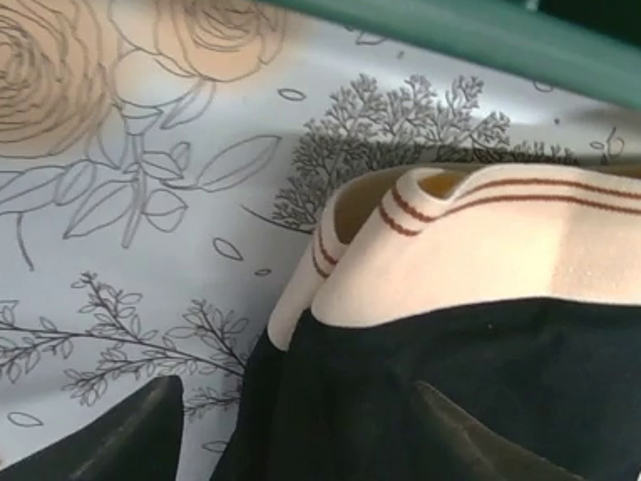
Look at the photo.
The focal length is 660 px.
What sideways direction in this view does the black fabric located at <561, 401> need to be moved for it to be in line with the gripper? Left
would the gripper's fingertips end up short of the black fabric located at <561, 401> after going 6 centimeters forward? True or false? False
